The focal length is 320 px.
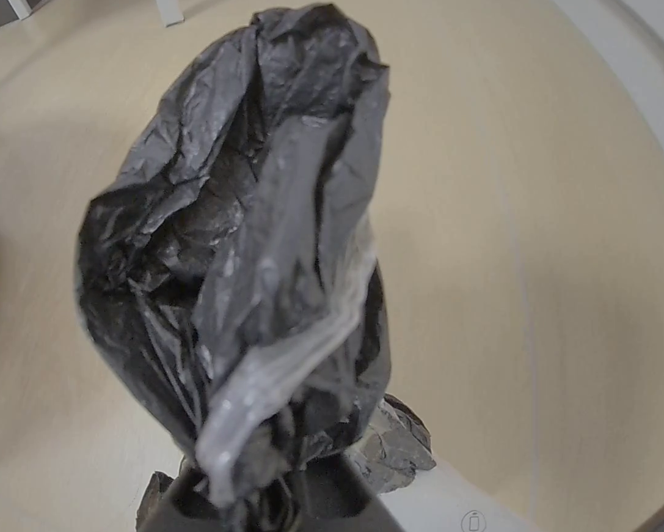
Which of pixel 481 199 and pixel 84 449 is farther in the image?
pixel 481 199

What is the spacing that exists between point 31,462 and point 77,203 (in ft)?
0.609

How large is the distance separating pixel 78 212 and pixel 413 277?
241 mm

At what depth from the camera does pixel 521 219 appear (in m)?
0.206

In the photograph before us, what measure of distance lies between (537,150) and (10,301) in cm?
42.3

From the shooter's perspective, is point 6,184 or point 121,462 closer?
point 121,462

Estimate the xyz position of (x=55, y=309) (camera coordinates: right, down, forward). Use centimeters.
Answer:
(-17.7, 3.4, 15.6)

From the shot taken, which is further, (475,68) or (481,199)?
(475,68)

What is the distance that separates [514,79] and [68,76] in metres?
0.495

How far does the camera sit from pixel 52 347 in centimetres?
14.8

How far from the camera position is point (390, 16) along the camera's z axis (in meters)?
0.303

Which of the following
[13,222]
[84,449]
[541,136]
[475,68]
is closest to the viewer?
[84,449]

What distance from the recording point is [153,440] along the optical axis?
0.138 m

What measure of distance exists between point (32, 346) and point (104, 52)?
1.137ft

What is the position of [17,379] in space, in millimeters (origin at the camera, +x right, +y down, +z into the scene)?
(-196, 81, 136)

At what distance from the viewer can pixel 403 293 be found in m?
0.181

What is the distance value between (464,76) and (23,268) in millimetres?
411

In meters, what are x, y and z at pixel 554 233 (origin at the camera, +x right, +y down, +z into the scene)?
(0.158, -0.019, 0.205)

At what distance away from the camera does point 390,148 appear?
0.222m

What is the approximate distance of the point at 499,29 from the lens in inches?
12.39

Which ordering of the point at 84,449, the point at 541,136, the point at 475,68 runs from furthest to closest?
the point at 475,68, the point at 541,136, the point at 84,449

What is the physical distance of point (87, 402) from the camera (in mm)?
140

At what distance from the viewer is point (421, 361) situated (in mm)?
167
